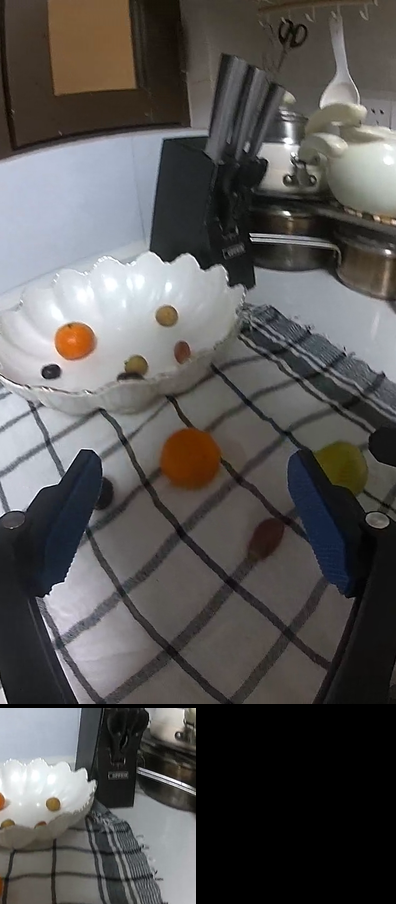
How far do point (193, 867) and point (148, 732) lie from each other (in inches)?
12.61

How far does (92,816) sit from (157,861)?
0.145 m

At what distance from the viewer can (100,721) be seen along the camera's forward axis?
0.352 m

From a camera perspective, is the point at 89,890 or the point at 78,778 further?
the point at 78,778

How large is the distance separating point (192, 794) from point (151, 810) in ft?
0.317

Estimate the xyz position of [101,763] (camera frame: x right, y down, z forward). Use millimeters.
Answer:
(8, -78, 404)

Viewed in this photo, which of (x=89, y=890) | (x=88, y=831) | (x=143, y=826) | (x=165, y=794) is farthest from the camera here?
(x=165, y=794)

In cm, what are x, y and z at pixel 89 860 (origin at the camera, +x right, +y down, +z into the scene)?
(-1.2, 7.6, 30.2)

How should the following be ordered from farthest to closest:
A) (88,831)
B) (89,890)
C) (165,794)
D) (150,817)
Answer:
(165,794)
(150,817)
(88,831)
(89,890)

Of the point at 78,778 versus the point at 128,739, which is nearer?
the point at 128,739

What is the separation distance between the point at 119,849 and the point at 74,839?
72 millimetres

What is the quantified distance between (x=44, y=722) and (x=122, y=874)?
15.67 inches

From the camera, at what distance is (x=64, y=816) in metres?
0.270

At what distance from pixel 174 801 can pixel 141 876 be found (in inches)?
9.81

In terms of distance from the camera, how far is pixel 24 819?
0.369 metres

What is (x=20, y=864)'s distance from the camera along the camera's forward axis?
279 mm

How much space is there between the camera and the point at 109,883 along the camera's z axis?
26.7 cm

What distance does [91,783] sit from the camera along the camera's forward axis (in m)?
0.379

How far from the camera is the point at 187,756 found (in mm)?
405

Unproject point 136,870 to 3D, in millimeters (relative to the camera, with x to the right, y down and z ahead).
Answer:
(55, 86, 293)

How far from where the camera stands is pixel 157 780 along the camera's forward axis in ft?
1.459

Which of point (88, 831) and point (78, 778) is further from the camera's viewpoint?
point (78, 778)

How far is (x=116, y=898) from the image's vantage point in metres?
0.247
